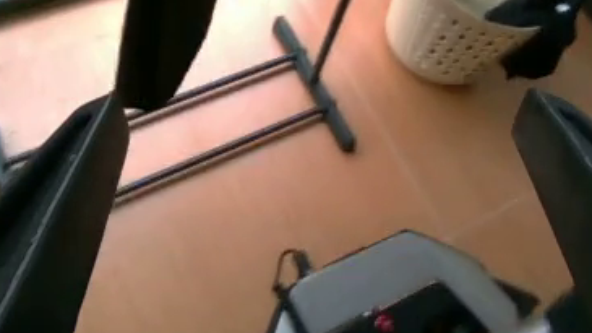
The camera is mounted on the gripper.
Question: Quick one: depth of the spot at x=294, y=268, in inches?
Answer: 48.1 inches.

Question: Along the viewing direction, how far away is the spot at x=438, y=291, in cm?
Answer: Around 98.3 centimeters.

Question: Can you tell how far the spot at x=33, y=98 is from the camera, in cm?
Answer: About 119.5 centimeters from the camera.

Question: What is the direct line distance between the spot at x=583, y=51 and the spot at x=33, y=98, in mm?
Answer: About 1606 millimeters, straight-line.

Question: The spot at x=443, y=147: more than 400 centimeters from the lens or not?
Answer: No

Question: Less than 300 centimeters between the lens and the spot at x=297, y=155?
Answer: Yes

